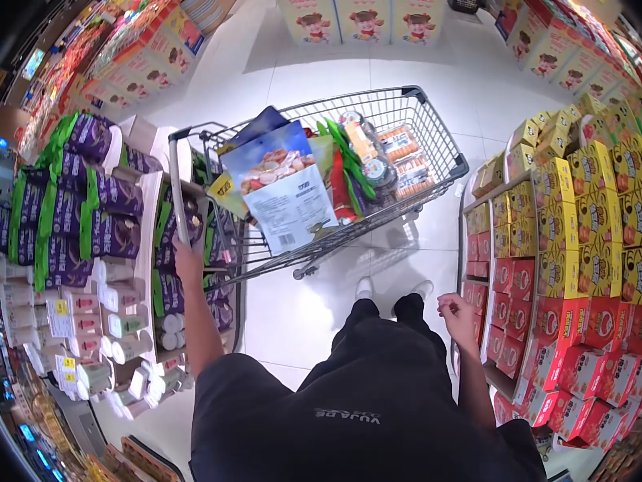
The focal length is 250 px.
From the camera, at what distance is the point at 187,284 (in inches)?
18.87

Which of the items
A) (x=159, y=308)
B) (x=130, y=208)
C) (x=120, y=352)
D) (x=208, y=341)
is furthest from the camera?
(x=159, y=308)

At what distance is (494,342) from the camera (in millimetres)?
753

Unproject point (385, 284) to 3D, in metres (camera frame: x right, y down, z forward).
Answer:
(0.361, 0.242, 1.343)

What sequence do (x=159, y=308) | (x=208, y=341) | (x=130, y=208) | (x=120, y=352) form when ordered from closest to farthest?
1. (x=208, y=341)
2. (x=120, y=352)
3. (x=130, y=208)
4. (x=159, y=308)

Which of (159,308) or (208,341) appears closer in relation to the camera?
(208,341)

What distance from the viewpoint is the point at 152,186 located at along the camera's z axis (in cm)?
80.7

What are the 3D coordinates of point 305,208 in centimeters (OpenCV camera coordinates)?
(-4.1, -8.4, 63.8)

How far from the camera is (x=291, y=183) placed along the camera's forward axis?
613mm

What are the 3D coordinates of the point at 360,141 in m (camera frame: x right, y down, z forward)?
(0.119, -0.301, 0.700)

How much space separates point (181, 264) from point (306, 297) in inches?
38.31

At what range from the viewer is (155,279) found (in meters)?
0.859

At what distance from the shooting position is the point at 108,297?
0.617 metres

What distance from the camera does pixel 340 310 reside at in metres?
1.416

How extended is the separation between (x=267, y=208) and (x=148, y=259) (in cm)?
57.3

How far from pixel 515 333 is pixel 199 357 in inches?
36.97

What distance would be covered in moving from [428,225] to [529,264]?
0.756 meters

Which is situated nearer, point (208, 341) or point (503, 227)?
point (208, 341)

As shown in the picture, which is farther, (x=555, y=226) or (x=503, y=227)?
(x=503, y=227)

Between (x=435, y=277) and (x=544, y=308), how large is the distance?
0.817m

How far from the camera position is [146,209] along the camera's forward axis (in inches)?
31.69

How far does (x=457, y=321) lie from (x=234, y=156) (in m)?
0.637

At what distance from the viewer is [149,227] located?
0.796 meters
